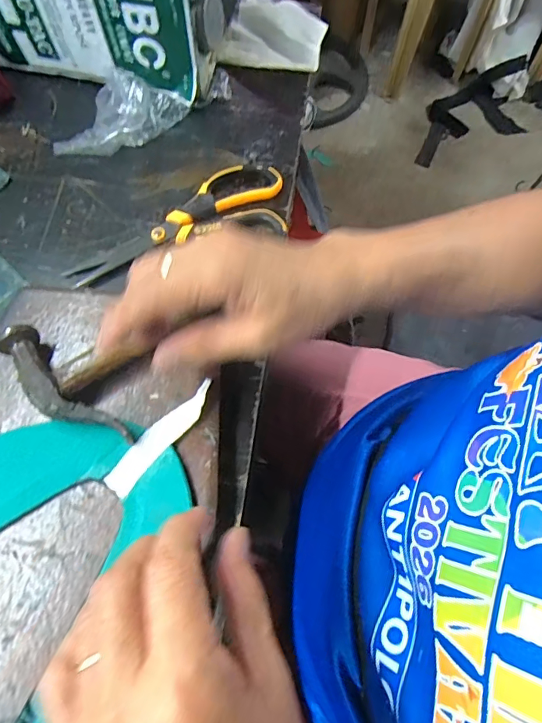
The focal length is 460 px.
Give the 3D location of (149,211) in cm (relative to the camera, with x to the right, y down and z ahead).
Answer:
(-11.0, -13.6, 41.1)

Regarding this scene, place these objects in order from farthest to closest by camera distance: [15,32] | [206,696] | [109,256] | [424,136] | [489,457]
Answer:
[424,136]
[15,32]
[109,256]
[489,457]
[206,696]

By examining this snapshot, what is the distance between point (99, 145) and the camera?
390 millimetres

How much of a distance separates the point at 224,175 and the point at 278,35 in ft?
0.68

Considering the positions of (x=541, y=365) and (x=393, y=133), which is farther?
(x=393, y=133)

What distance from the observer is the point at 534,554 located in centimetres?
17.4

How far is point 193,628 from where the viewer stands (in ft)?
0.50

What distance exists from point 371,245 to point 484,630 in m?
0.20

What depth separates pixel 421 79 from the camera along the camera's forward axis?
59.70 inches

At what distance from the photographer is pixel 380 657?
0.22 metres

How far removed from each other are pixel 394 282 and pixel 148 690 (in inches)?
8.84

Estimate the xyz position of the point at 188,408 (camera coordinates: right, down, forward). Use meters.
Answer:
(-0.057, 0.033, 0.317)

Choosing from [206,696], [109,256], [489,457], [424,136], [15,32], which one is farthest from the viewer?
[424,136]

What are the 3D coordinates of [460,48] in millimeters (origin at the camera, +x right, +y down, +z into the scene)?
(604, -998, 1447)

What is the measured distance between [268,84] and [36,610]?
1.661 ft

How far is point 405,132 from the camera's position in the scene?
4.720 ft

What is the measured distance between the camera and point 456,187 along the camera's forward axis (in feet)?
4.30

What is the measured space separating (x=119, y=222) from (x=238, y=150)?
13.9 cm

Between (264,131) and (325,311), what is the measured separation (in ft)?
0.95

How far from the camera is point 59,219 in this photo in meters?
0.40

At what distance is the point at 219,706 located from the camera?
0.14 m

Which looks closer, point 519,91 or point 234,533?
point 234,533

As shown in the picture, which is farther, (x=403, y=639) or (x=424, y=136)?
(x=424, y=136)
